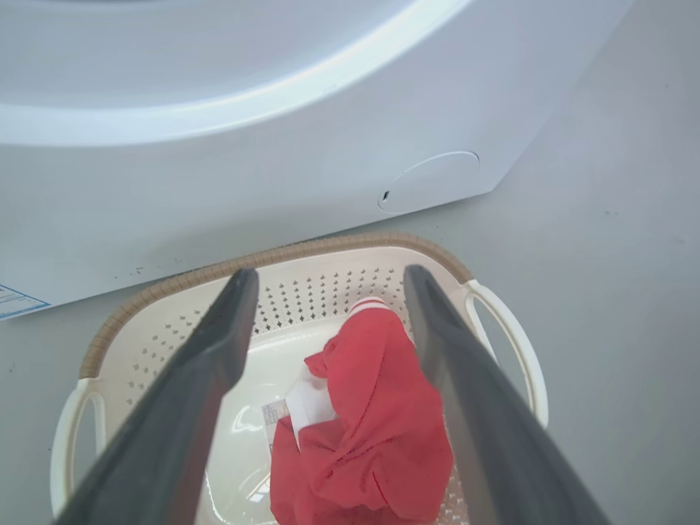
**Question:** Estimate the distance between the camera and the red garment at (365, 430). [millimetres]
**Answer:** 300 mm

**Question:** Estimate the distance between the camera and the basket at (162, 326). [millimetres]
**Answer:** 291 mm

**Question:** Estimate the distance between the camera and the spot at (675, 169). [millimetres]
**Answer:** 544 mm

